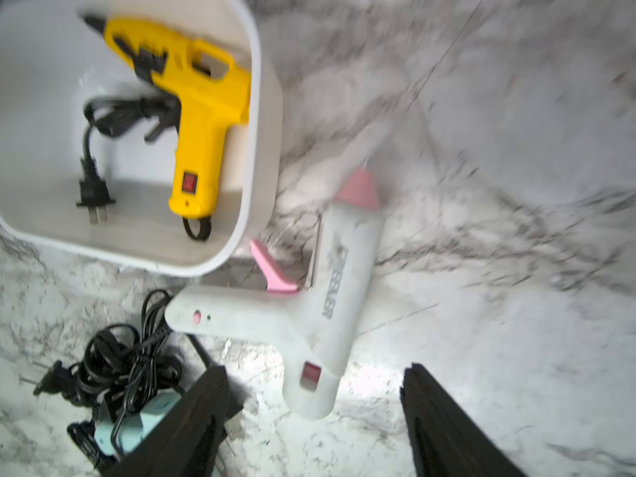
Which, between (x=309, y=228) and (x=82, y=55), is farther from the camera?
(x=82, y=55)

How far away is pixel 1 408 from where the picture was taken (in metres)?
0.329

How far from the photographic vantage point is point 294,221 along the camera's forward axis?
214mm

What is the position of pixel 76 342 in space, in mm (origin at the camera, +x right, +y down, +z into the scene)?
(-261, 104, 288)

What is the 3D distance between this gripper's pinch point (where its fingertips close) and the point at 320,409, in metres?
0.099

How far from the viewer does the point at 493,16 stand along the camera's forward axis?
16.8 centimetres

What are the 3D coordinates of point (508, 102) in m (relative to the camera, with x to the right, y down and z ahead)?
(0.122, -0.081, 0.169)

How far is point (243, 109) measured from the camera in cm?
18.4

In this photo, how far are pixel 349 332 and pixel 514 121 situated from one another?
0.164m

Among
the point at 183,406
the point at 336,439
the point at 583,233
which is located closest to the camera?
the point at 183,406

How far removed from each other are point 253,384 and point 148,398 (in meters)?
0.089

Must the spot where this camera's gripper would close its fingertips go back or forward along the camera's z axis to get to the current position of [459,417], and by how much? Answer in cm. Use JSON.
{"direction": "back", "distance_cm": 2.5}

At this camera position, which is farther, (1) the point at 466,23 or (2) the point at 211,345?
(2) the point at 211,345

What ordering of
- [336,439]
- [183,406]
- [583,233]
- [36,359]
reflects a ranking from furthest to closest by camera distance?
[36,359] > [336,439] > [583,233] > [183,406]

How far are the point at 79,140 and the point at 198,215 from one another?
0.595 feet

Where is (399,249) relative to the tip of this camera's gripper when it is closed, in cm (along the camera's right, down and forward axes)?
(5.9, -4.2, 9.8)

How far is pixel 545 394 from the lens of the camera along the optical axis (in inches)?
6.97

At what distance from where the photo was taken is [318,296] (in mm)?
172

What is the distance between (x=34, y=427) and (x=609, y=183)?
22.84 inches

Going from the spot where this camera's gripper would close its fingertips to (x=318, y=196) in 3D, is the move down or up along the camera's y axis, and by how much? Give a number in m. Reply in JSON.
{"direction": "up", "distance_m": 0.079}

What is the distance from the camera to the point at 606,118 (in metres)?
0.157

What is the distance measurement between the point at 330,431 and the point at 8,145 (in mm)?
345

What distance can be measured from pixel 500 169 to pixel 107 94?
0.346 metres

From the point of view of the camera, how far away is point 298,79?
8.04 inches

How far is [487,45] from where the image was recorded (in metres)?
0.170

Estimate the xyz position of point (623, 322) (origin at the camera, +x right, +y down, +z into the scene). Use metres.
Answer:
(0.183, 0.047, 0.163)

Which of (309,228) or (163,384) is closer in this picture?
(309,228)
